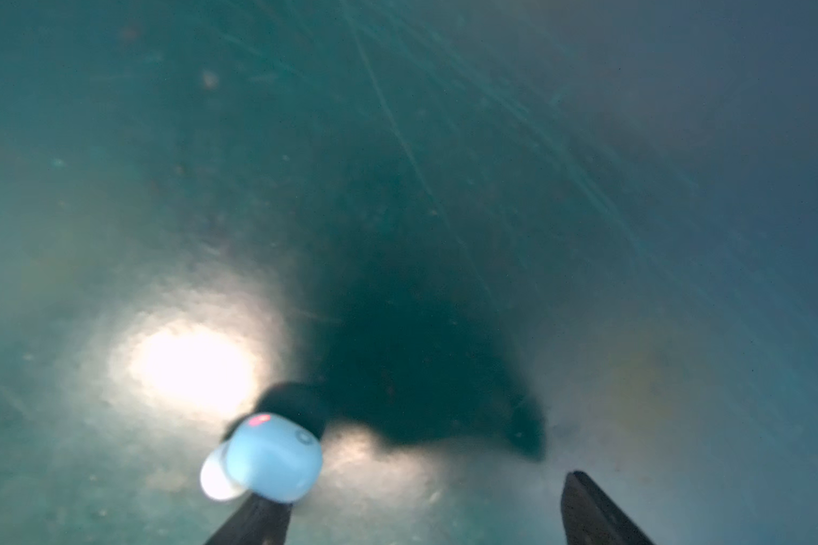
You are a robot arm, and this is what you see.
[INFO] jaw alignment to the loose blue earbud seen at column 264, row 459: 3.4 cm left and 1.9 cm up
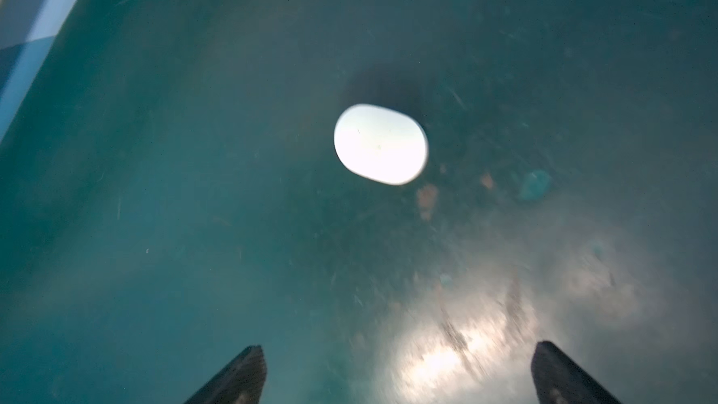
[INFO] jaw alignment to the white oval charging case seen at column 380, row 144: 0.4 cm left and 4.3 cm up
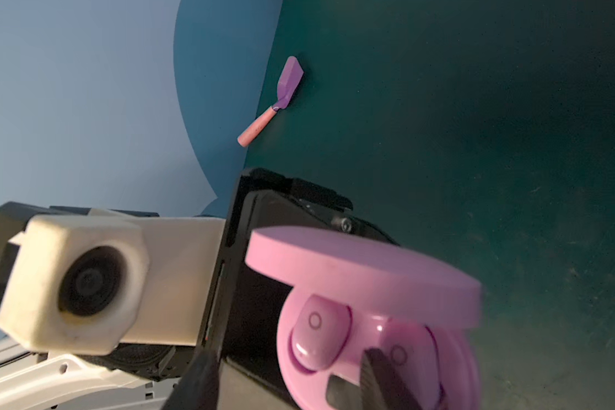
[INFO] jaw alignment to the pink charging case seen at column 308, row 396: 0.7 cm right and 1.2 cm down
